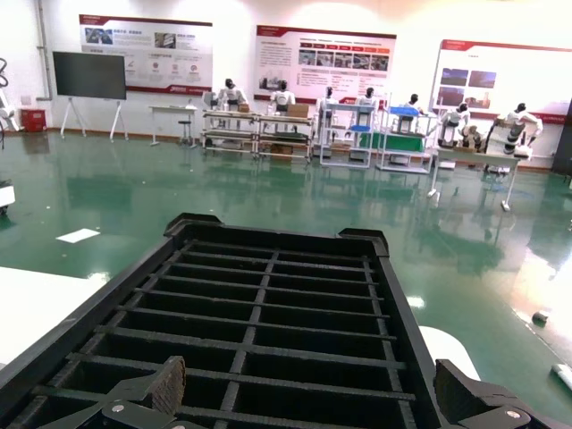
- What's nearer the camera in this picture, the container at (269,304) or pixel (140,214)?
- The container at (269,304).
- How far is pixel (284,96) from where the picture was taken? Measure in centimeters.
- Roughly 722.8 cm.
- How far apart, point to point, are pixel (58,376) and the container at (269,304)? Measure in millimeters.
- Roughly 215 mm.
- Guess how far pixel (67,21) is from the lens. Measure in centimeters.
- Roughly 745.6 cm.
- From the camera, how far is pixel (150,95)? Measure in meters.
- Roughly 7.719 m.
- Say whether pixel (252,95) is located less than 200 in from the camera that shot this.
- No.
